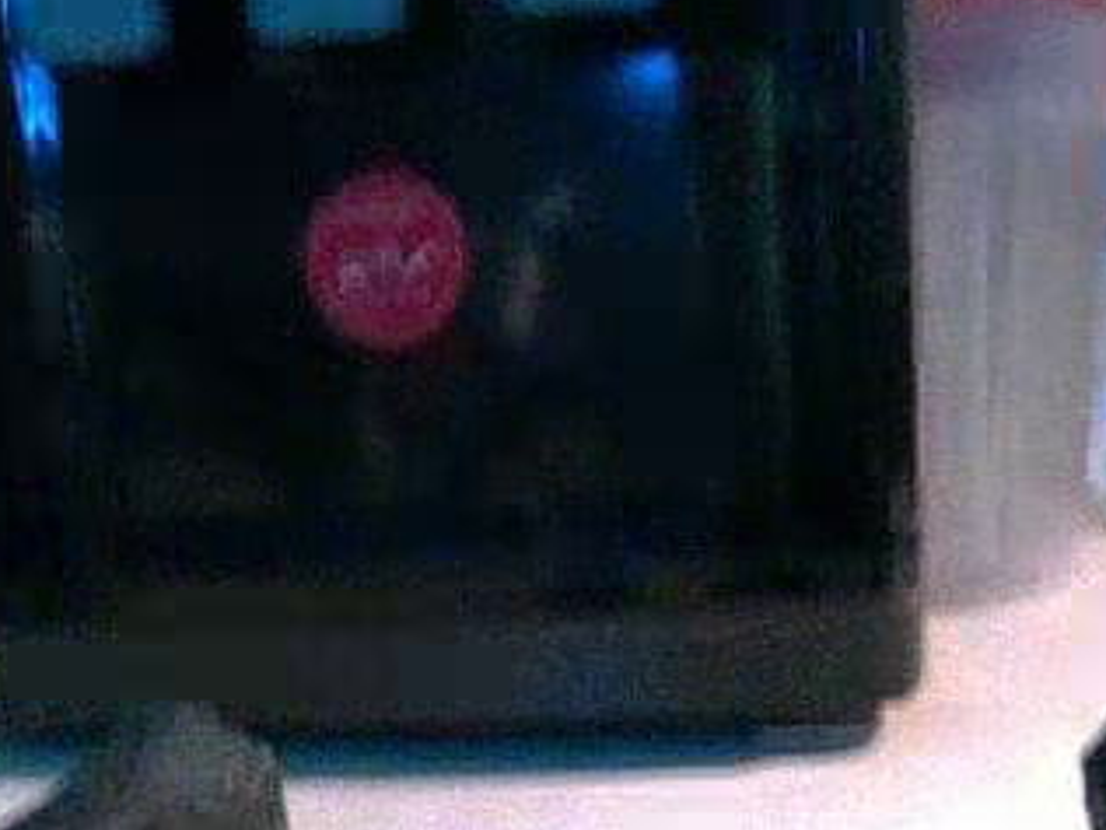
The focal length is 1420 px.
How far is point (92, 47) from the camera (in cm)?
37.5
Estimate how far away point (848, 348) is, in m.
0.361
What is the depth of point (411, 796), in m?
0.327
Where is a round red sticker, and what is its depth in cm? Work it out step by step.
Position in the image: (386, 239)
Endpoints: (386, 169), (386, 351)
Span in pixels = 351 - 169 = 182 px
Physical span ~ 4.8 cm
Depth = focal length * physical span / span in pixels = 1420 * 4.8 / 182 = 37.5 cm
